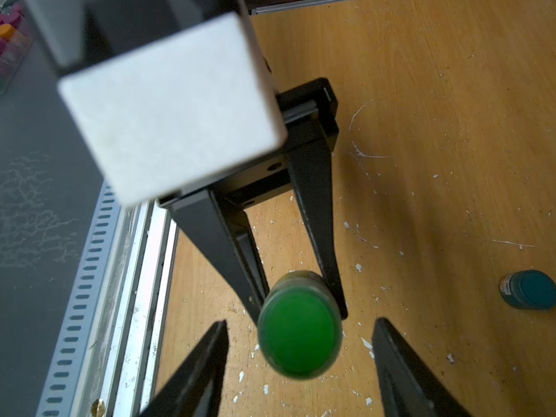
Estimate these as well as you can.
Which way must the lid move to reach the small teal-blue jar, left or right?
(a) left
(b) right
b
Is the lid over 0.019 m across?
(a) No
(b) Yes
b
